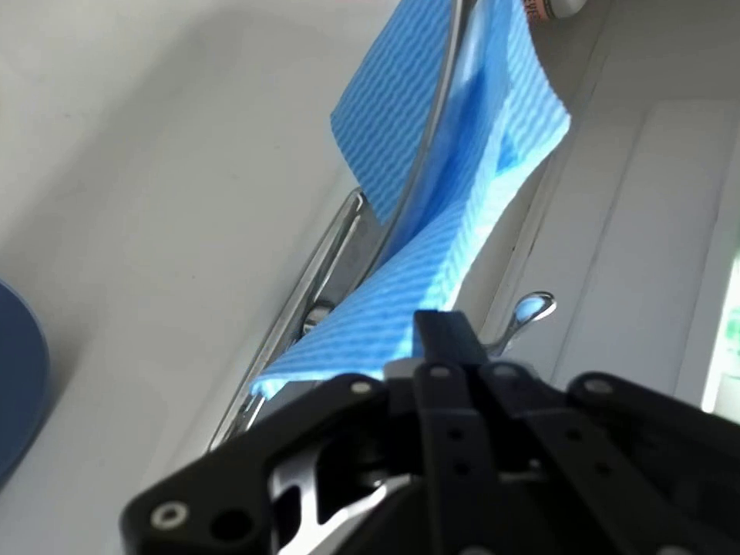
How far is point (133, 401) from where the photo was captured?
397 millimetres

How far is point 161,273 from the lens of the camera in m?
0.44

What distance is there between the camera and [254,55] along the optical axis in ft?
1.73

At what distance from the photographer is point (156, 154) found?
0.49 metres

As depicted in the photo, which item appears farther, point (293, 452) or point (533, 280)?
point (533, 280)

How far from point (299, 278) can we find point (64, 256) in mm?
191

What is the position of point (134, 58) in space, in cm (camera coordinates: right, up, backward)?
(-20.3, 18.9, -47.9)

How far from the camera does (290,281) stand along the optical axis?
427 millimetres

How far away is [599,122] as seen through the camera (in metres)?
0.59

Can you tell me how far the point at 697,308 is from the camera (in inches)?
16.74

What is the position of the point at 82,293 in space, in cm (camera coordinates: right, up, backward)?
(-22.5, -1.2, -43.1)

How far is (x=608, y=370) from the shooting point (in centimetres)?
43.8

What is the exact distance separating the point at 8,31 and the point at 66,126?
0.07 metres

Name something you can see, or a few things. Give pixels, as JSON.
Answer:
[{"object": "towel", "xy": [381, 308]}, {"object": "spout", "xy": [432, 131]}]

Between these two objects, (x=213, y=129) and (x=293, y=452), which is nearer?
(x=293, y=452)

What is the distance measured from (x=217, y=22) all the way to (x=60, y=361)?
0.34 metres

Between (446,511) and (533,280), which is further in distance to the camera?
(533,280)

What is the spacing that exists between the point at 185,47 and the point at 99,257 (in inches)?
8.28
